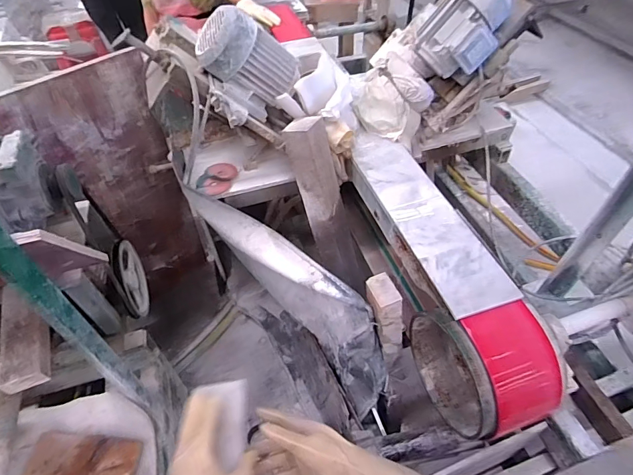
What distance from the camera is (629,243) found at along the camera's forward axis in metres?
1.087

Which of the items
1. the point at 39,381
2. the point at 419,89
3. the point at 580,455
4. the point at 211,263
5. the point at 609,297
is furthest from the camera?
the point at 211,263

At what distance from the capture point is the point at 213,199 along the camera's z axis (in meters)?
1.020

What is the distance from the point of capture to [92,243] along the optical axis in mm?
873

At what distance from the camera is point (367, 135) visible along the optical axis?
1104mm

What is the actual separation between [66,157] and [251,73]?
54.4cm

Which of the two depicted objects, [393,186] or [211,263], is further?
[211,263]

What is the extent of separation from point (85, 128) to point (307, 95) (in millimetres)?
585

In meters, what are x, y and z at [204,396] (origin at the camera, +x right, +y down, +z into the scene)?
(-0.150, 0.213, 0.529)

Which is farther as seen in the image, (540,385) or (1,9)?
(1,9)

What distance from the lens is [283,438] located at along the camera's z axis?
497 millimetres

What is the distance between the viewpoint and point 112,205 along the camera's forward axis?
1224mm

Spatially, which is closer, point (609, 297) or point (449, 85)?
point (609, 297)

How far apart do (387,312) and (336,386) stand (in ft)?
1.620

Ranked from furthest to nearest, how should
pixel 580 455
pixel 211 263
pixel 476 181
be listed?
pixel 476 181, pixel 211 263, pixel 580 455

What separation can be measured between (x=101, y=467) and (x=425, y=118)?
46.43 inches

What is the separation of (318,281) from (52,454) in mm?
690

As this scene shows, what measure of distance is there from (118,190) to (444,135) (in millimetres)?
1007

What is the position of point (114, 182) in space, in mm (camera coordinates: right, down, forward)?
(-608, -166, 1186)

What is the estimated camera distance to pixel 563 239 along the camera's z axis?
125.5 centimetres

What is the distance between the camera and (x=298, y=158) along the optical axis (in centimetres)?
99.1

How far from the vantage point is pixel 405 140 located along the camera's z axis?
44.19 inches

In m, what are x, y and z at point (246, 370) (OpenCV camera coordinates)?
(-0.250, 0.478, 1.412)
